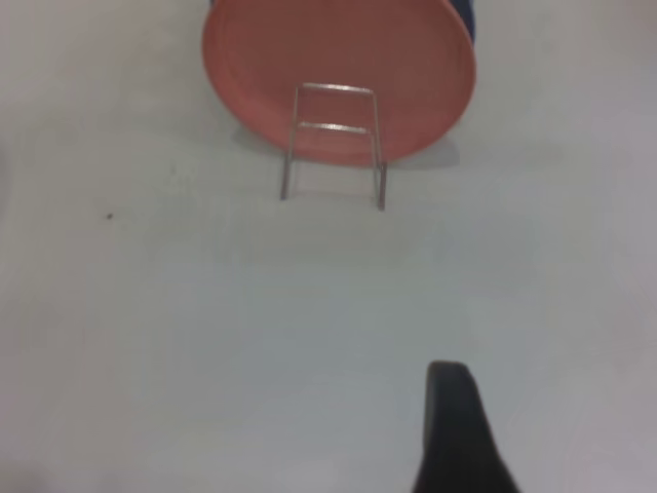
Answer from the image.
1. Between the spot at (68, 286) and the spot at (224, 315), what's the distance (millimeters)? Leave out the unit.
128
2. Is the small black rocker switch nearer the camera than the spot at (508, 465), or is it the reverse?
Small black rocker switch not visible
3. Depth of the spot at (558, 70) from the viewer (millimeters)? Leave out the unit.
585
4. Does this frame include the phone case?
No
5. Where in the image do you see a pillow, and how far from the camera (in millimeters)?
No pillow visible
